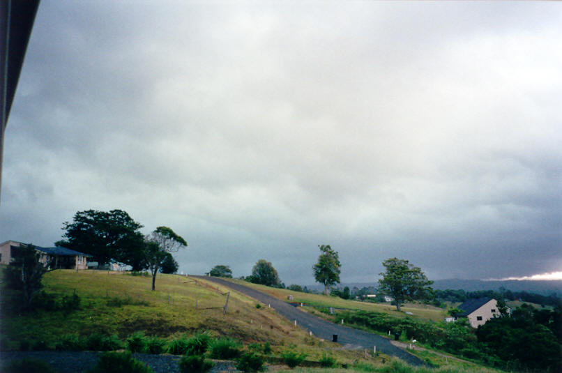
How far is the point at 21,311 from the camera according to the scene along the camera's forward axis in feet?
58.0

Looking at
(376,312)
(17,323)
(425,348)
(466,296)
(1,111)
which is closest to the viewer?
(1,111)

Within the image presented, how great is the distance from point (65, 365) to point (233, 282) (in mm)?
49472

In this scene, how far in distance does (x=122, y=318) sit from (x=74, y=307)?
2893 mm

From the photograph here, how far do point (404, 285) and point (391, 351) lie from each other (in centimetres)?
2687

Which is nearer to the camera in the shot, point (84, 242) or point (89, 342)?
point (89, 342)

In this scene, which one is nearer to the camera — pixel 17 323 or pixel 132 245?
pixel 17 323

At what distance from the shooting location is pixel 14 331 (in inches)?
619

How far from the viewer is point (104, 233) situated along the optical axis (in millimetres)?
46375

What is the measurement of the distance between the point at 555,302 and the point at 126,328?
4737 cm

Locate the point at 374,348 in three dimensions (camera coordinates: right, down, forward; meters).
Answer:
(6.52, 11.25, 22.62)

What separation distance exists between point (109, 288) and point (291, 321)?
17.6m

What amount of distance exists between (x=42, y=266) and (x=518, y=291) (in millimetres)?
87821

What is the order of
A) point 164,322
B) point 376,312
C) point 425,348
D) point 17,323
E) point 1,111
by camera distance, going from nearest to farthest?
point 1,111 < point 17,323 < point 164,322 < point 425,348 < point 376,312

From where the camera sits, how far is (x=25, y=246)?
19828 millimetres

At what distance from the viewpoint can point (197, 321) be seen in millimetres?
22891

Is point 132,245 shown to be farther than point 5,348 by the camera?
Yes

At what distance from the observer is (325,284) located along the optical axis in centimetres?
5978

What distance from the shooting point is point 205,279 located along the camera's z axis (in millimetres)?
55125

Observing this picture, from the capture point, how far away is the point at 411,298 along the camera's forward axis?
48719mm

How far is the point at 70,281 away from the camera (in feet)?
86.2

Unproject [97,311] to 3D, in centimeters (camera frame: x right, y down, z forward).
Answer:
(-1141, 783, 2028)

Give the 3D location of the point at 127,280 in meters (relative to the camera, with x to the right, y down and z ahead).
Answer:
(-16.07, 9.84, 34.00)
